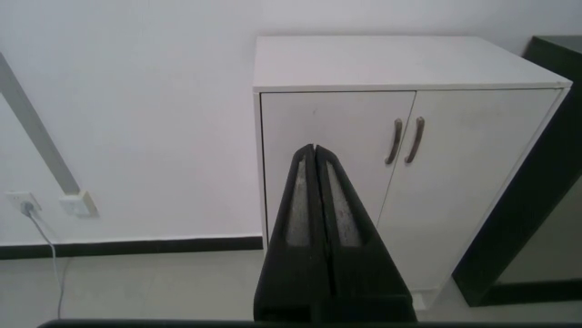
- I want to know how far the white cabinet at (410, 137) is from the camera. I need it in cm.
- Its depth is about 52.3 centimetres.
- How far is the white cabinet at (410, 137) to the surface at (307, 75), in cm?
- That's roughly 21.2 centimetres.
- Say the depth of the surface at (235, 216). I need it in cm.
- Close to 102.4 centimetres.
- How far does the surface at (358, 106) lie from the point of view of this shot, in cm?
- 47.2 centimetres, roughly.
